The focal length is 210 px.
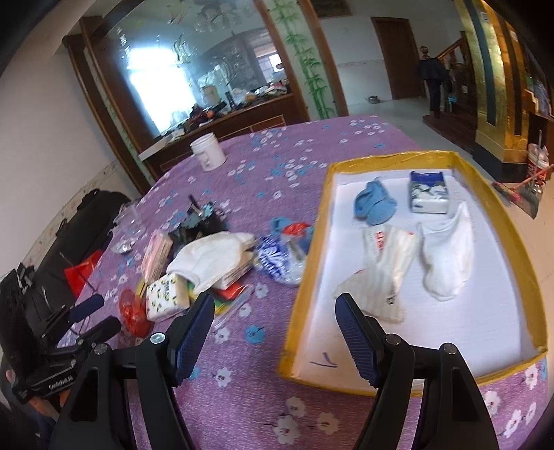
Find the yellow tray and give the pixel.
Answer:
[498,214]

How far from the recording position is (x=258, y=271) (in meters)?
0.267

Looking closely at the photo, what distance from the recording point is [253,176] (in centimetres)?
49.3

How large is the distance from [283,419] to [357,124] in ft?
2.332

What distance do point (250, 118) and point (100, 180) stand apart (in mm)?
1411

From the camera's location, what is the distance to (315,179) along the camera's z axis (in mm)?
389

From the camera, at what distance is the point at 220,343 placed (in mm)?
209

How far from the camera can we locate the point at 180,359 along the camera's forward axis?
0.064 meters

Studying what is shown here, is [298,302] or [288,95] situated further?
[288,95]

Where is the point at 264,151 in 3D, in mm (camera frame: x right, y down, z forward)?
(-28, -266, 607)

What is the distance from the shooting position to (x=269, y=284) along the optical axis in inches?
9.78

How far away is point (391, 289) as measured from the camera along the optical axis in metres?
0.148

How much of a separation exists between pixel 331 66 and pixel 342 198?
3.813 ft

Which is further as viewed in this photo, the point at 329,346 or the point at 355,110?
the point at 355,110

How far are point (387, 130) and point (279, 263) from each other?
0.504m

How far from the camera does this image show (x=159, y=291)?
0.252 metres

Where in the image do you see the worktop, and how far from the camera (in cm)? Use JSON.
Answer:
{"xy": [311, 149], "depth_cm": 50.9}

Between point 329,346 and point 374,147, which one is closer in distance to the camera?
point 329,346

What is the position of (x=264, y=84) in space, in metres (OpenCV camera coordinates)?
(-0.063, -1.069, 1.188)
